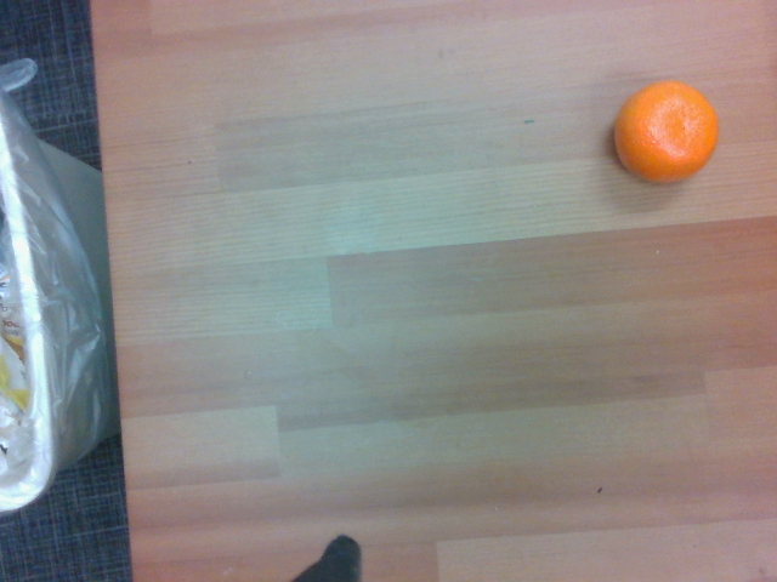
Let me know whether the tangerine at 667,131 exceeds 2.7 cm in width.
yes
